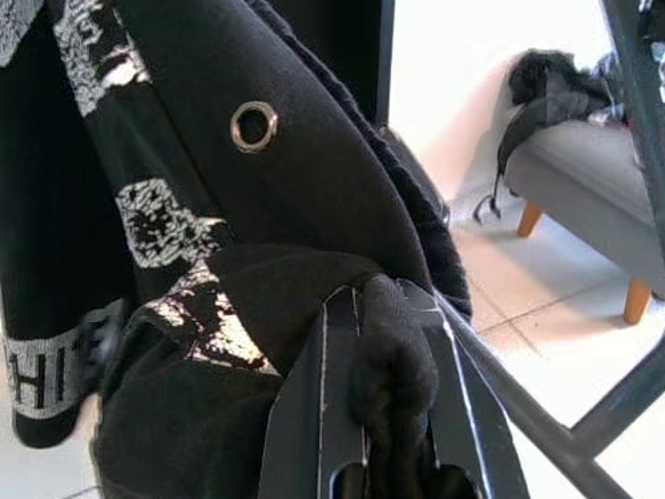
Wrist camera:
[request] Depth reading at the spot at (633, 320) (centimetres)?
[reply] The range from the camera to the spot at (633, 320) is 112 cm.
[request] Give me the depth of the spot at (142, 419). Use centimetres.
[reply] In this image, the depth of the spot at (142, 419) is roughly 10 cm.
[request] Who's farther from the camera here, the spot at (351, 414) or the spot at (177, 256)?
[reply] Between the spot at (351, 414) and the spot at (177, 256), the greater distance from the camera belongs to the spot at (177, 256).
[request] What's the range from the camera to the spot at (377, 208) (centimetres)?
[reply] The camera is separated from the spot at (377, 208) by 11 cm.
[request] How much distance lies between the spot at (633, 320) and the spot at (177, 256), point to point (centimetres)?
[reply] The segment joining the spot at (633, 320) and the spot at (177, 256) has a length of 120 cm.
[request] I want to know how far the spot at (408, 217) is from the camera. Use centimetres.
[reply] From where the picture was taken, the spot at (408, 217) is about 12 cm away.
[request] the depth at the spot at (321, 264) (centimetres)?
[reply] Along the camera's viewing axis, the spot at (321, 264) is 10 cm out.
